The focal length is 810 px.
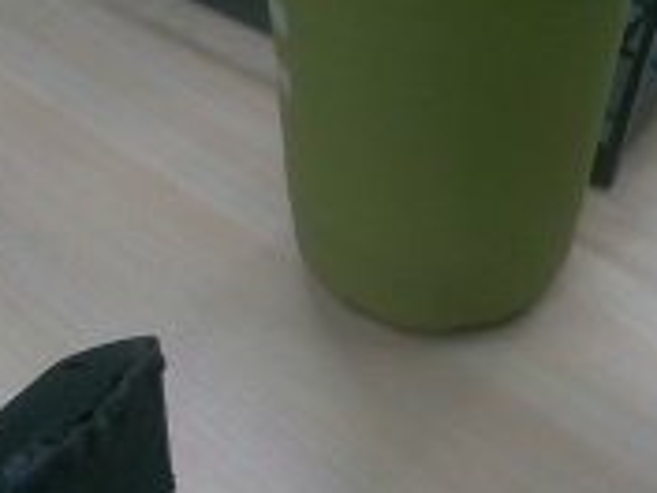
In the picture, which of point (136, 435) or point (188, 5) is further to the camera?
point (188, 5)

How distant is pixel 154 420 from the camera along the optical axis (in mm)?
93

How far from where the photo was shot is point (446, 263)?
0.563ft

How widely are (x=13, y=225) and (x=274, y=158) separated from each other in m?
0.07

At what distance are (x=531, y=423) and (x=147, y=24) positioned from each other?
0.691 ft

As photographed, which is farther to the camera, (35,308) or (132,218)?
(132,218)

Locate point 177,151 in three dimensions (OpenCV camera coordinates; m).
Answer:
(-0.044, -0.028, 0.249)

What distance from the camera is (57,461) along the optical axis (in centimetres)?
7.3

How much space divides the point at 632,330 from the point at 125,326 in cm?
12.1

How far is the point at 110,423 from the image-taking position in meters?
0.08

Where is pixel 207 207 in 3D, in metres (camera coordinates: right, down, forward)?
(-0.033, -0.010, 0.229)

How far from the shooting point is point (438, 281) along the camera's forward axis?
0.576 feet

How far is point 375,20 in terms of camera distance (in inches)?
5.55

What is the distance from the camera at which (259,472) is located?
16.6cm

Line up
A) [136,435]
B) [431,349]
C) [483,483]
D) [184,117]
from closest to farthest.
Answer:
[136,435], [483,483], [431,349], [184,117]

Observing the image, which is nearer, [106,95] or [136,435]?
[136,435]

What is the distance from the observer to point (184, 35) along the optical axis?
30.1cm

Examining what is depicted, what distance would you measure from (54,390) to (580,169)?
0.12 m

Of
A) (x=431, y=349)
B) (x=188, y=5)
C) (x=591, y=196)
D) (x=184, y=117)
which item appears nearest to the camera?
(x=431, y=349)

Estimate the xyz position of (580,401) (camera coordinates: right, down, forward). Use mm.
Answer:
(56, 34, 174)

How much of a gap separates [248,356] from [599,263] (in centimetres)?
9.3

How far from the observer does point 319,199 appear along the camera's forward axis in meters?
0.18
